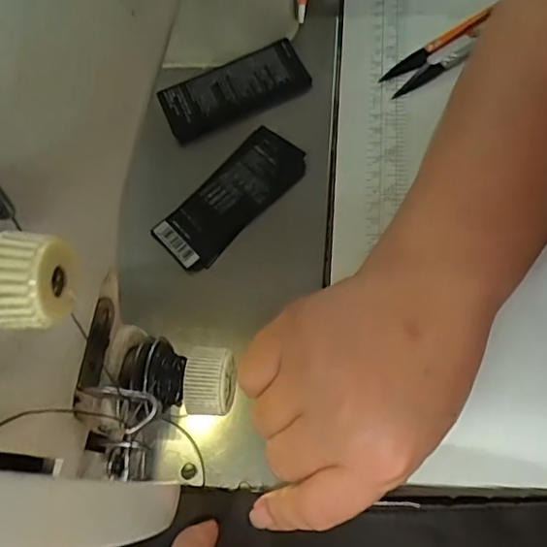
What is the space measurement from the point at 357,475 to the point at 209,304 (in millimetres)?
137

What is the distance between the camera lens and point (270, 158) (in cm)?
32.5

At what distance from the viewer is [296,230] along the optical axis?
0.31m

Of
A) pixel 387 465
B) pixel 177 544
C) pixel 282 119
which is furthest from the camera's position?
pixel 282 119

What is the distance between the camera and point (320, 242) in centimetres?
30.9

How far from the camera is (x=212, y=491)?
0.27m

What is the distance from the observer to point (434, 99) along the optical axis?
32.9 centimetres

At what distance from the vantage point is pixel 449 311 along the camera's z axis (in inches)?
8.85

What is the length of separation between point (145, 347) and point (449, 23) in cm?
30.5

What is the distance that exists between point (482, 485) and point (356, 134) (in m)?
0.20

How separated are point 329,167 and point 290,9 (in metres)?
0.11

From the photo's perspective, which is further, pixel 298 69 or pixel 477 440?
pixel 298 69

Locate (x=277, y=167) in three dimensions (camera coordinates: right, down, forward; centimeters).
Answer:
(0.3, -6.2, 32.2)

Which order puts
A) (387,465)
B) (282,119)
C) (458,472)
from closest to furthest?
(387,465) → (458,472) → (282,119)

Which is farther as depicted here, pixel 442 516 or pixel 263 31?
pixel 263 31

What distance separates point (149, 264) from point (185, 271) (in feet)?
0.07

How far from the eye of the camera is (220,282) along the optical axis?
1.013ft

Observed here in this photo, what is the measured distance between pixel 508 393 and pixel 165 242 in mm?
198

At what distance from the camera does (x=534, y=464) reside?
25.4 cm

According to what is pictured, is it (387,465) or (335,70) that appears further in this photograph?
(335,70)

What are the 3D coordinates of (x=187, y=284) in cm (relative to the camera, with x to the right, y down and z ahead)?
(-4.8, 0.6, 31.0)

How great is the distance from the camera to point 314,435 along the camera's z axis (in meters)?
0.21

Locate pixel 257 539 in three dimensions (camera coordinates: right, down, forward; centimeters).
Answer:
(-0.7, 12.2, 25.1)
